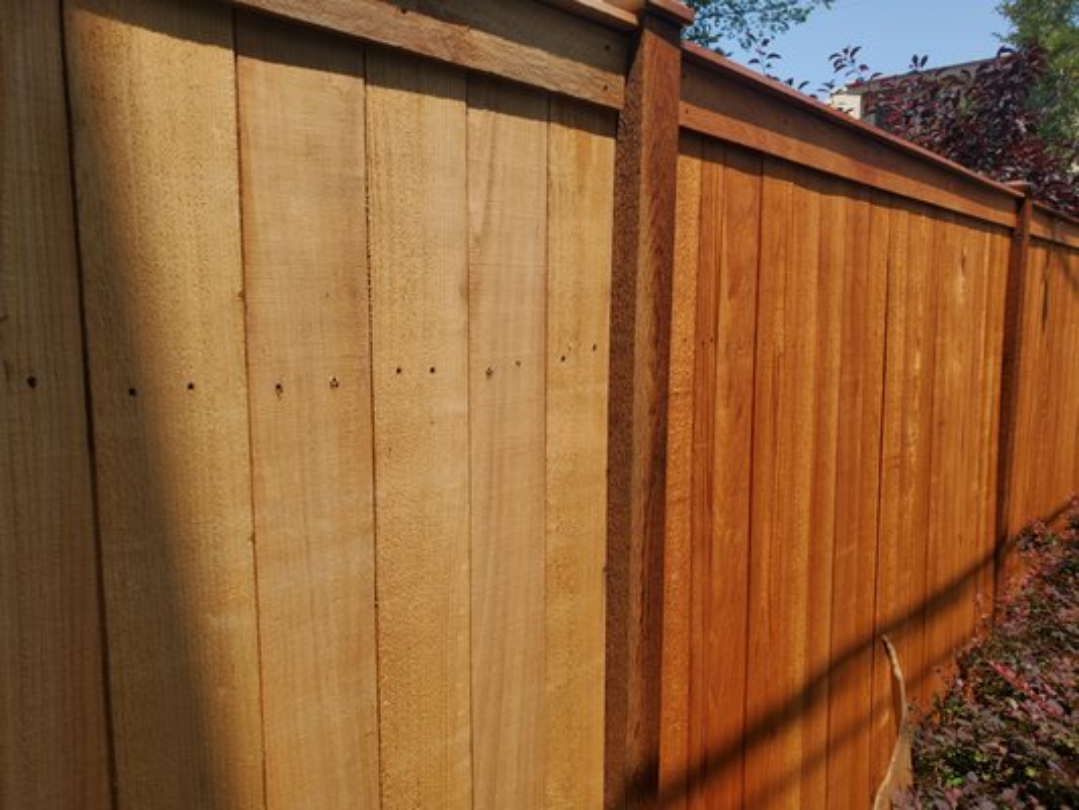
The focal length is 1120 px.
**Question:** How far is the wooden fence post at (1011, 385) from me, looking through this camera? A rough figure will do. Tell me briefly.
**Answer:** 3.9 meters from the camera.

**Question:** What is the depth value of the vertical fence plank at (310, 410)? A rough figure will do. Tell me briefly.
**Answer:** Maybe 1.4 meters.

**Question:** Compute the norm of the vector from the wooden fence post at (1011, 385) to the vertical fence plank at (310, 410). A rough figure will do. Tell me briefly.
**Answer:** It's about 3.1 meters.

**Question:** Distance of point (201, 318) from the lens? A rough figure will do. Tell me briefly.
**Answer:** 1.3 meters, roughly.

**Question:** depth of point (306, 531)
A rough figure will do. Tell me briefly.
**Answer:** Maybe 1.4 meters.

**Question:** Report the depth value at point (729, 288). A rough figure will do. Tell me briefly.
**Answer:** It's 2.1 meters away.

